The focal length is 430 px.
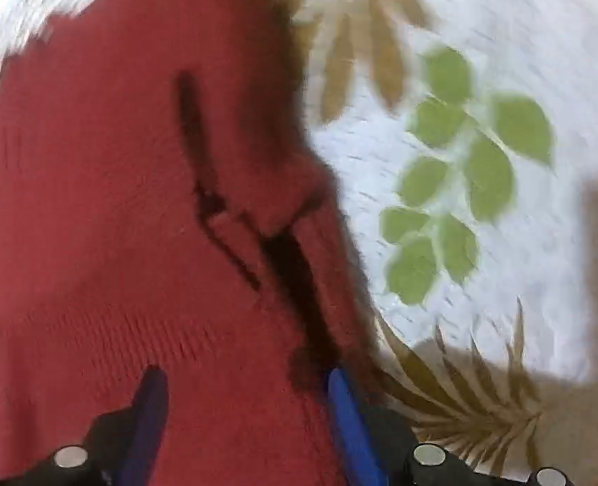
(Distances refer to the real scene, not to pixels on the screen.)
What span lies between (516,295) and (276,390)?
0.336ft

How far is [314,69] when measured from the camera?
0.17 meters

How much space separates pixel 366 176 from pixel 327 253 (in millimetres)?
34

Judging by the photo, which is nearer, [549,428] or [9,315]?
[549,428]

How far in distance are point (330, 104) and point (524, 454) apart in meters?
0.16

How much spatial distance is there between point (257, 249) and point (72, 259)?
0.449 ft

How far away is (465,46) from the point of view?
140 mm

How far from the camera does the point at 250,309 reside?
7.03 inches

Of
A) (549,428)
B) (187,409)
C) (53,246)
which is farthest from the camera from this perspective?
(53,246)

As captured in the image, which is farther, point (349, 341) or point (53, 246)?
point (53, 246)

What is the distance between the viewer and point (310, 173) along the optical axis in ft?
0.55

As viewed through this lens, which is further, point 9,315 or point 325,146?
point 9,315

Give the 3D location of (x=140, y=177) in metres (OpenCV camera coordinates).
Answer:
(-0.083, -0.035, 0.213)

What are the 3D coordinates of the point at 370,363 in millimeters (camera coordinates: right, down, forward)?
(28, 46, 158)

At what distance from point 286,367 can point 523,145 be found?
0.411 feet

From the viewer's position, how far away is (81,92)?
252 millimetres

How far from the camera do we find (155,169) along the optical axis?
207 millimetres

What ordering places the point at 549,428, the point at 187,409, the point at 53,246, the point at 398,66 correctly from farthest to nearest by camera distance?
1. the point at 53,246
2. the point at 187,409
3. the point at 398,66
4. the point at 549,428

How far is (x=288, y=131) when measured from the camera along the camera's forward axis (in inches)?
6.91

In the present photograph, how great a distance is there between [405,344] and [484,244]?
47 mm

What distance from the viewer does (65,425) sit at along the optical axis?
0.771ft

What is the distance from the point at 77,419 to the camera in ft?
0.75

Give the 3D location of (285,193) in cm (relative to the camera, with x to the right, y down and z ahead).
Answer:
(-0.5, -2.0, 16.9)
